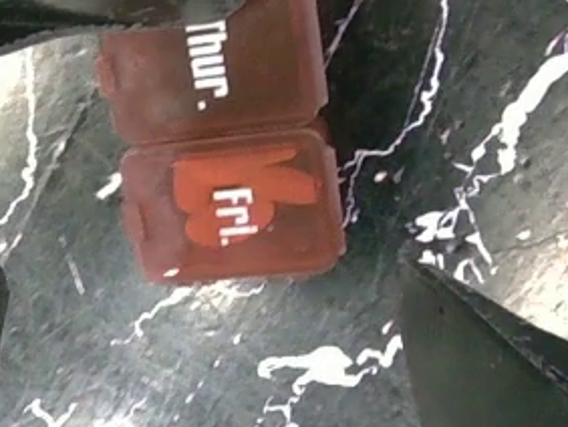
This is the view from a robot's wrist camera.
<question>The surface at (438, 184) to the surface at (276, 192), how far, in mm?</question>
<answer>40 mm</answer>
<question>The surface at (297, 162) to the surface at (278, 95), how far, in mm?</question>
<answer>12 mm</answer>
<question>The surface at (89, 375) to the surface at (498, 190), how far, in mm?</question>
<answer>103 mm</answer>
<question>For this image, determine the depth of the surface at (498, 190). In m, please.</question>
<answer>0.164 m</answer>
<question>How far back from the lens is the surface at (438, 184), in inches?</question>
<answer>6.5 in</answer>
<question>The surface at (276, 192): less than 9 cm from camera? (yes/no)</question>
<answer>No</answer>
